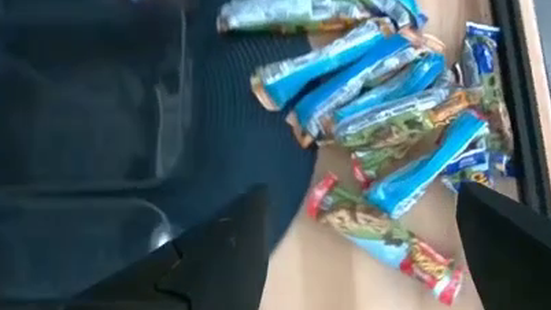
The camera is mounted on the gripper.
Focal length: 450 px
How far in front of the tool tip does the wrapper near (x=339, y=209) sit along the tool axis, ignoring sideways offset? Answer in mm.

206 millimetres forward.

Q: lateral offset of the wrapper near (x=339, y=209) from the end effector's fingertips. Answer in mm.

5 millimetres to the left, roughly.

